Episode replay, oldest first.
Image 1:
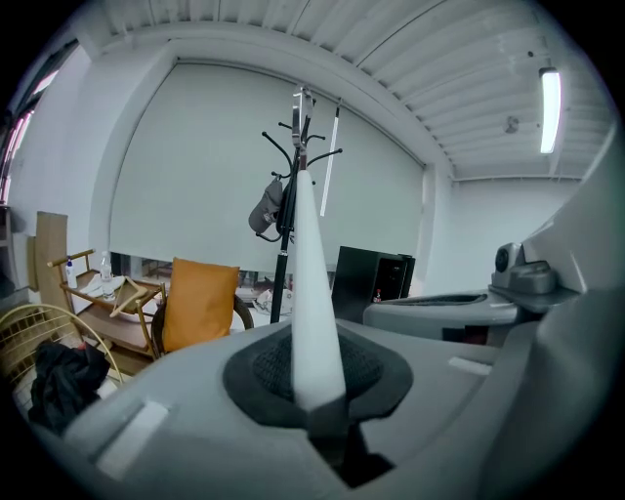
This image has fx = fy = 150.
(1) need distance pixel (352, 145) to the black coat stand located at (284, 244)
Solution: My estimate is 1368 millimetres.
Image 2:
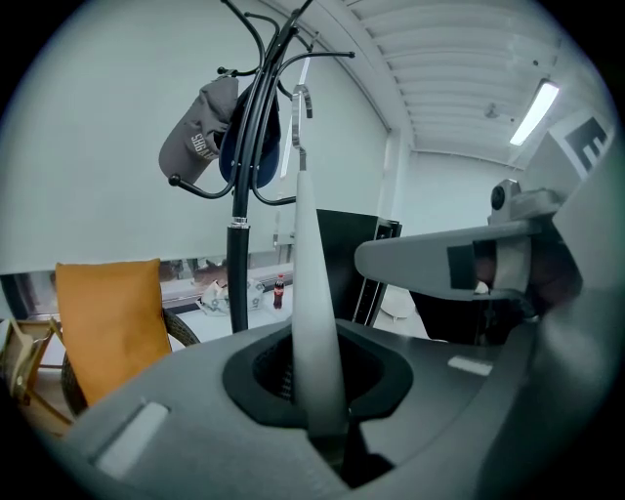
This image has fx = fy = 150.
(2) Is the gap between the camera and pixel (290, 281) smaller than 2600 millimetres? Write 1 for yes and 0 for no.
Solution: 1
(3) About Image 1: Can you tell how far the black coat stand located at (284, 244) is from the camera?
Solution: The black coat stand located at (284, 244) sits about 690 millimetres away.
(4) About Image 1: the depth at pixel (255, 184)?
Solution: It's about 1001 millimetres away.
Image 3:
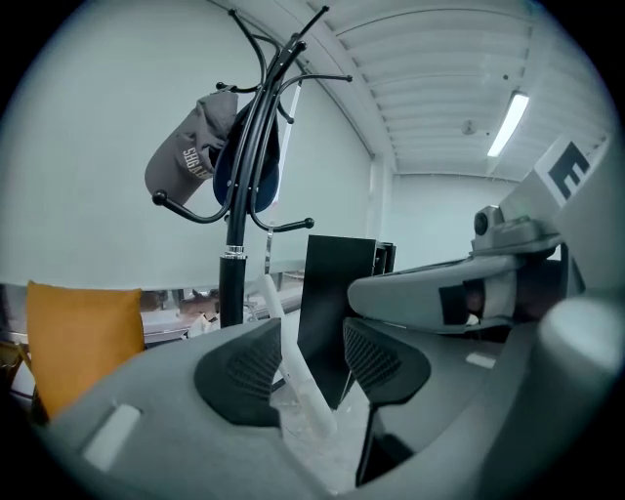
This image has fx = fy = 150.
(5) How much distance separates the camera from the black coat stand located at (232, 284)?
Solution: Approximately 246 millimetres.
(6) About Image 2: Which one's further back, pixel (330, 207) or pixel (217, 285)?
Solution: That would be pixel (330, 207).
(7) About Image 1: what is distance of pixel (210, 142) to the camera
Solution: The depth is 810 millimetres.
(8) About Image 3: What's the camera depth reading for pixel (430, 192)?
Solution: The depth is 2515 millimetres.
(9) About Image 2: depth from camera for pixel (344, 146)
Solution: I'd estimate 1202 millimetres.
